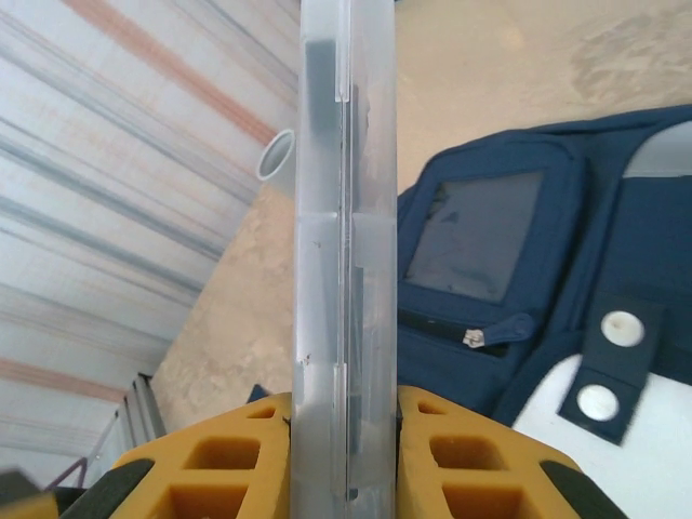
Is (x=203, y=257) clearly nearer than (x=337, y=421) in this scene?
No

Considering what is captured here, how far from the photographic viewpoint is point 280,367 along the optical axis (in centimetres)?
45.7

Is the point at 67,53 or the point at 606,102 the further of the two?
the point at 67,53

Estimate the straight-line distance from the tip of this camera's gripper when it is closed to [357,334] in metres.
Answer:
0.026

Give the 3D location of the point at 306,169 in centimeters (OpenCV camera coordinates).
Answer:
(-0.8, -1.8, 8.4)

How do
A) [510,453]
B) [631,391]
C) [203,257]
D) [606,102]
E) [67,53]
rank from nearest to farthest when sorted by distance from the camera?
[510,453] < [631,391] < [606,102] < [67,53] < [203,257]

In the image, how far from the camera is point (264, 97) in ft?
2.420

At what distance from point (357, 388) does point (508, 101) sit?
14.87 inches

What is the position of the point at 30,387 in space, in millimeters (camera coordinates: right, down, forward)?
(-503, 205, 663)

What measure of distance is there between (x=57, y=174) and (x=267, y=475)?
0.702 meters

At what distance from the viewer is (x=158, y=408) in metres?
0.631

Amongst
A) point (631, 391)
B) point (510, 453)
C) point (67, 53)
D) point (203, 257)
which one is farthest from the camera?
point (203, 257)

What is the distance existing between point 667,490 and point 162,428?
0.610 meters

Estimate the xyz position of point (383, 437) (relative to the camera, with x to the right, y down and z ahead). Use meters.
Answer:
(0.006, 0.033, 0.077)

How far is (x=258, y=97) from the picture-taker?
2.405ft

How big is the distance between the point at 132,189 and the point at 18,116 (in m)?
0.167

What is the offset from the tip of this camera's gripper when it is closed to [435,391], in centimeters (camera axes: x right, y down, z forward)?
(4.6, 3.7, 13.4)

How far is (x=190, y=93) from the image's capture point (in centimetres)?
67.5

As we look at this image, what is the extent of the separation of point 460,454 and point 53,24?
0.733 meters

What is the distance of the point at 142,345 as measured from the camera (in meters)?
0.737

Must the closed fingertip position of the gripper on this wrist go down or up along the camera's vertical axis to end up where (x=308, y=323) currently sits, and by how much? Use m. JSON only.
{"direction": "up", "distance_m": 0.023}

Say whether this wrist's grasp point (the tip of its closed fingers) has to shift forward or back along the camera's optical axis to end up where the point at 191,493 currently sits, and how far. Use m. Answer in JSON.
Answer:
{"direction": "back", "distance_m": 0.034}

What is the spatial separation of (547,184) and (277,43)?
633 mm

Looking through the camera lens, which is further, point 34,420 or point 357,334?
point 34,420

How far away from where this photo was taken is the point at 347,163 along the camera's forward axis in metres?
0.083

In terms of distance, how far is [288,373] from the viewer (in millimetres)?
443

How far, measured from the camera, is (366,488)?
0.075m
